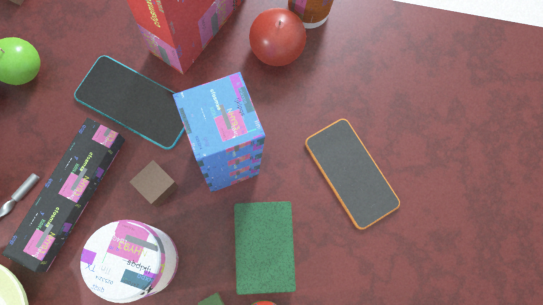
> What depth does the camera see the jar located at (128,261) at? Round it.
0.48 m.
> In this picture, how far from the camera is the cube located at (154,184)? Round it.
0.60 m.
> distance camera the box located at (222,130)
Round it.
0.44 m.
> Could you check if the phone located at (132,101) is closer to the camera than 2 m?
Yes.
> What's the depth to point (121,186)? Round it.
0.63 m.
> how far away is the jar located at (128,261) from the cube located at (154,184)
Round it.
0.13 m.
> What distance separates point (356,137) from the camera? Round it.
0.66 m.
